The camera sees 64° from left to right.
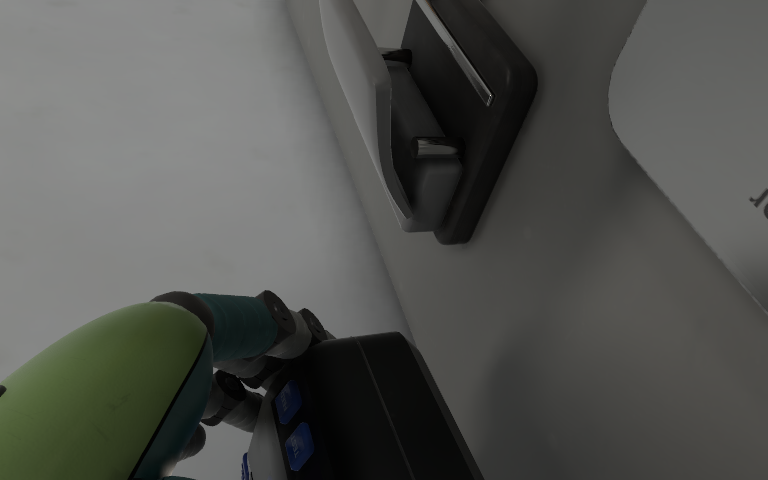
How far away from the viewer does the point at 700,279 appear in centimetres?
18.7

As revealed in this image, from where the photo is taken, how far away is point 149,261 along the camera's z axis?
40.0 cm

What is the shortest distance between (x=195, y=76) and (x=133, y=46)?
70mm

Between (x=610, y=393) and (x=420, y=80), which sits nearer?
(x=610, y=393)

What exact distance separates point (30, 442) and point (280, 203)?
0.39 metres

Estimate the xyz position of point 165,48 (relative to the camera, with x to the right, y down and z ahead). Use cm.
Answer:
(-20.6, -18.1, 58.0)

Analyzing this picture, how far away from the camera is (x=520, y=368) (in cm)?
28.3

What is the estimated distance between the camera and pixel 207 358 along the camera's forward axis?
123 millimetres

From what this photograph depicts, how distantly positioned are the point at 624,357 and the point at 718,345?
0.04 meters

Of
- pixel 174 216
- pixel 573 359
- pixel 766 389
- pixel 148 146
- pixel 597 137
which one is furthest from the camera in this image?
pixel 148 146

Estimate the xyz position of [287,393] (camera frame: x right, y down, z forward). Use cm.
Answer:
(-3.0, 4.8, 19.2)

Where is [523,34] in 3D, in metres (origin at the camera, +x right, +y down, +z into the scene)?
(0.061, -0.089, 0.267)

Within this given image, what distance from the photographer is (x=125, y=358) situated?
106mm

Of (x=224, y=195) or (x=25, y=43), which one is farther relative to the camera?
(x=25, y=43)

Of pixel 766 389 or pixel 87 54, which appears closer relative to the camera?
pixel 766 389

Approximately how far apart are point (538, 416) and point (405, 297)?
0.15 meters

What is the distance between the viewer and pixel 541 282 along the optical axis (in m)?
0.26

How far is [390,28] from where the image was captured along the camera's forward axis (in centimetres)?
40.8

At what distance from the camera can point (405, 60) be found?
1.109ft

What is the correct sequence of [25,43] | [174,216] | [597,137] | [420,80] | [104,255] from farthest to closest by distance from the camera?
[25,43] > [174,216] > [104,255] > [420,80] > [597,137]

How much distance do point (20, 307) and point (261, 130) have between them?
239mm

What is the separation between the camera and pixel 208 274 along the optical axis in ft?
1.32

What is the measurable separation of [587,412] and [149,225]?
0.31 meters
